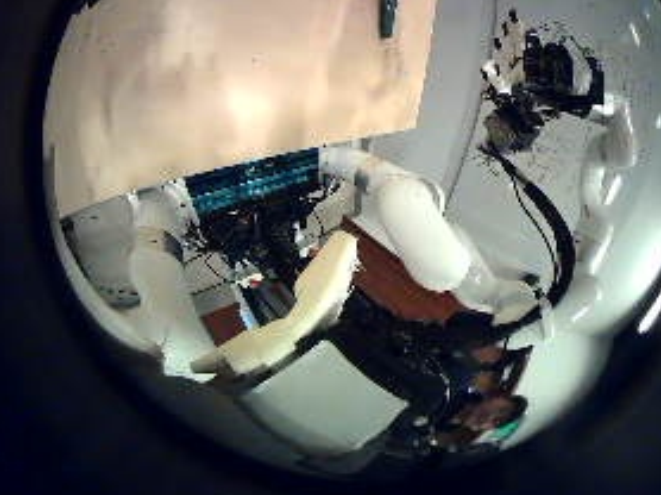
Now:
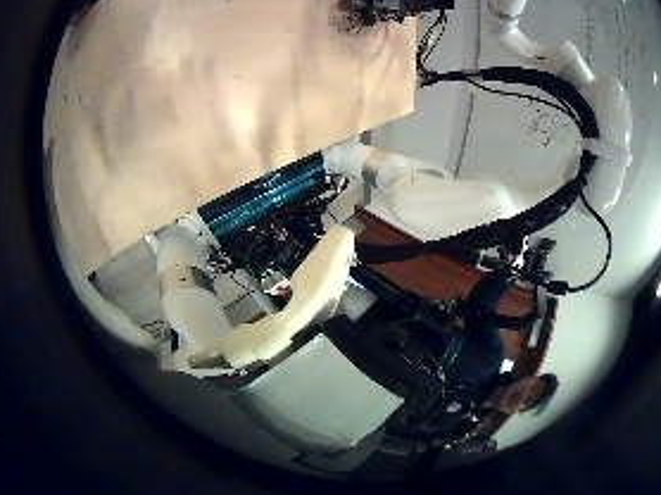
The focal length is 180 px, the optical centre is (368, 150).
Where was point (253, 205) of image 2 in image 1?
[240, 189]
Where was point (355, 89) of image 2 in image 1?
[359, 95]
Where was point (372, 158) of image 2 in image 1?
[367, 165]
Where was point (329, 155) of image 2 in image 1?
[325, 154]
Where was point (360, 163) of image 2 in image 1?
[354, 168]
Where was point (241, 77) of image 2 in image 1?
[252, 62]
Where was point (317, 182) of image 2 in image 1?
[308, 179]
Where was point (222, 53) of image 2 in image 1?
[239, 37]
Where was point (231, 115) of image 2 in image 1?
[236, 96]
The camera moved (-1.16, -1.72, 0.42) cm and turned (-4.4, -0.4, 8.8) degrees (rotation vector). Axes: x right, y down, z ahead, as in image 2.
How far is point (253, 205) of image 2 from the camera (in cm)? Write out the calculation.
Same point in image 1: (240, 189)
Lens distortion: too large to triangulate
Depth by eye ≈ 35.4 cm
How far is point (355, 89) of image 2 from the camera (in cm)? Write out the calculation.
Same point in image 1: (359, 95)
Lens distortion: small
Corrected for the turn = (359, 95) rotated by (4.4, 0.4, -8.8) degrees = (350, 82)
Disparity in y = 82 − 89 = -7 px, too small to triangulate
Depth by eye ≈ 44.6 cm
